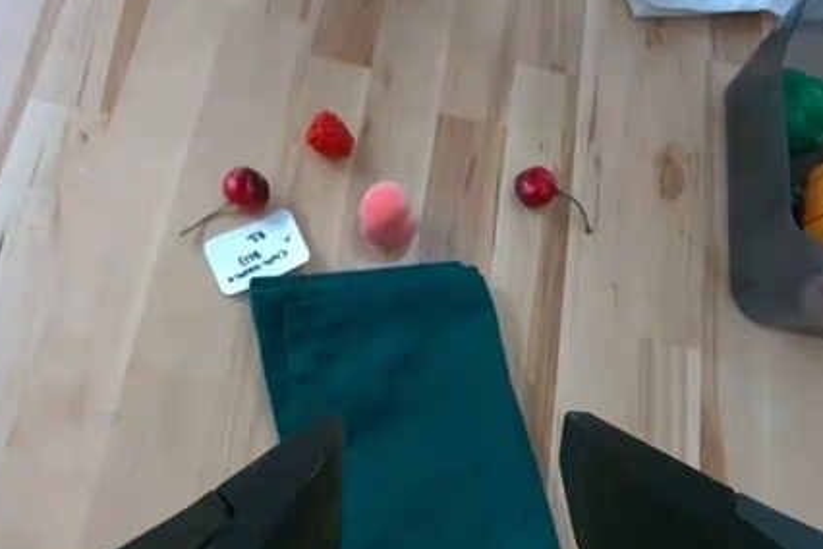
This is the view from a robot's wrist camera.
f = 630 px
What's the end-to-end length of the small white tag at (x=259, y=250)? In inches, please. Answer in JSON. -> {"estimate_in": 2.0}
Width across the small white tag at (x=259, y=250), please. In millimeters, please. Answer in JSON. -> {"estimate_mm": 29}
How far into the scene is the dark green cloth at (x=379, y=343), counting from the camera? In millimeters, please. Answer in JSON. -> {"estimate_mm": 325}
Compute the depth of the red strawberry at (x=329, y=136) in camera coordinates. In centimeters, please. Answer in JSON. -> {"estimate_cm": 34.4}
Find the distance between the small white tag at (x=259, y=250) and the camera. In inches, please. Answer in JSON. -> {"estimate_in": 13.2}
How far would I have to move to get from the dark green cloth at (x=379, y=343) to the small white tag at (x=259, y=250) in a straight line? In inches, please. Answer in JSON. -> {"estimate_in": 3.2}
